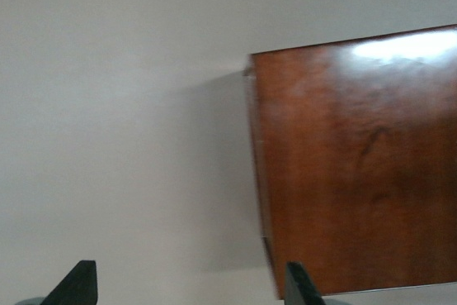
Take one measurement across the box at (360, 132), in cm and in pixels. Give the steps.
True size ≈ 33.8 cm
Opposite edges: (351, 40), (376, 288)
Size in the image = √((376 − 351)² + (288 − 40)²) = 249 px
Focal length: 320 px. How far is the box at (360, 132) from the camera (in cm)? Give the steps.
Distance from the camera = focal length × true size ÷ size in the image = 320 × 33.8 ÷ 249 = 43.4 cm
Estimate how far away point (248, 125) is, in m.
0.627
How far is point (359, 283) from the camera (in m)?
0.446
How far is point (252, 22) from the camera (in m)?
0.596
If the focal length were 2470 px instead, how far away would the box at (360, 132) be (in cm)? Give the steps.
Distance from the camera = focal length × true size ÷ size in the image = 2470 × 33.8 ÷ 249 = 335.3 cm
